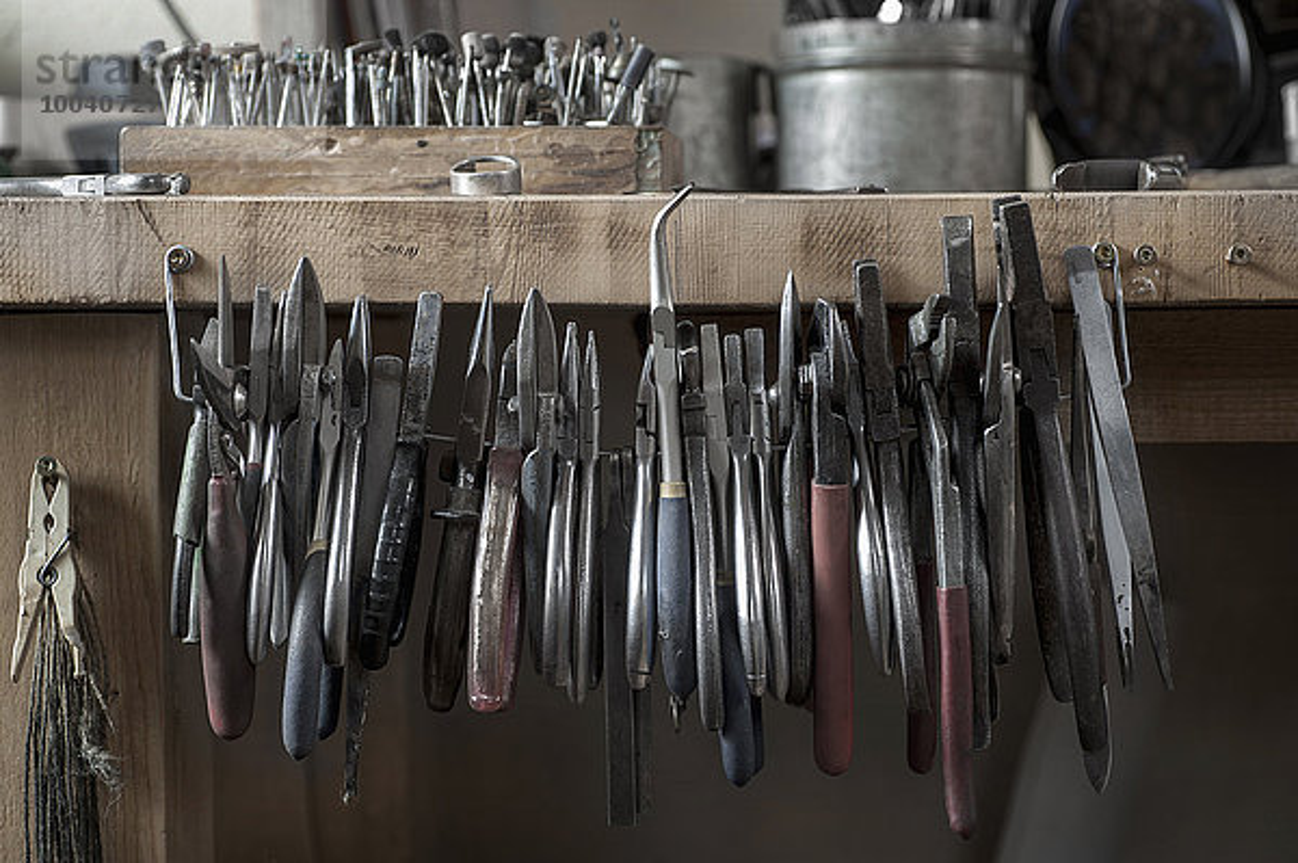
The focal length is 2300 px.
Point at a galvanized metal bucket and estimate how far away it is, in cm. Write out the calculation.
Pixel: (903, 104)
Edge pixels: (779, 104), (1026, 107)
Apparent size = sqrt((1026 - 779)^2 + (107 - 104)^2) = 247 px
Physical size: about 10.4 cm
Depth = focal length * physical size / apparent size = 2300 * 10.4 / 247 = 96.8 cm
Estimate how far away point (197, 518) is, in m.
0.682
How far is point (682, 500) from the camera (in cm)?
69.0
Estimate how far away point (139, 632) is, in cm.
75.5
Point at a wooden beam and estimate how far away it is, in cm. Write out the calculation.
Pixel: (405, 156)
Edge pixels: (120, 152), (682, 161)
Apparent size = sqrt((682 - 120)^2 + (161 - 152)^2) = 562 px
Physical size: about 19.3 cm
Depth = focal length * physical size / apparent size = 2300 * 19.3 / 562 = 79.0 cm
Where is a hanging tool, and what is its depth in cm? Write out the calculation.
Pixel: (1054, 492)
Edge pixels: (1011, 202), (1097, 786)
Apparent size = sqrt((1097 - 1011)^2 + (786 - 202)^2) = 590 px
Physical size: about 17.9 cm
Depth = focal length * physical size / apparent size = 2300 * 17.9 / 590 = 69.8 cm
